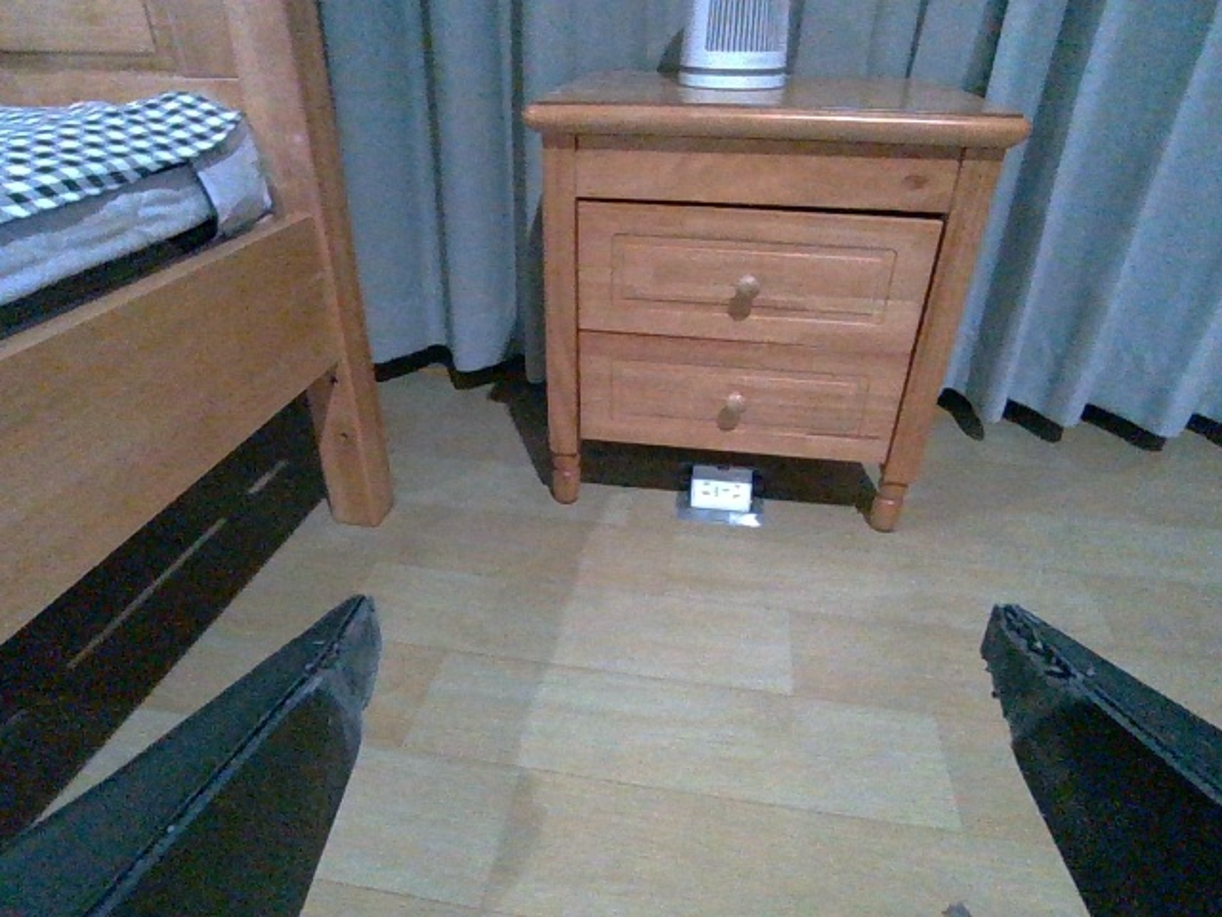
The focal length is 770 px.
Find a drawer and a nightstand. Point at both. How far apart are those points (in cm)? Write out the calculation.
Drawer: pixel (837, 281), depth: about 79.3 cm
Nightstand: pixel (760, 253), depth: about 79.4 cm
Offset across the image: about 8.5 cm
Depth offset = 79.4 - 79.3 = 0.1 cm
Total distance = sqrt(offset across the image^2 + depth offset^2) = sqrt(8.5^2 + 0.1^2) = 8.5 cm
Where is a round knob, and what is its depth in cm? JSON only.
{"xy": [736, 402], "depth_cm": 87.6}
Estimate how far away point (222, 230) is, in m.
0.648
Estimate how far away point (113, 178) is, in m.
0.543
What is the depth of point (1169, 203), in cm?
96.9
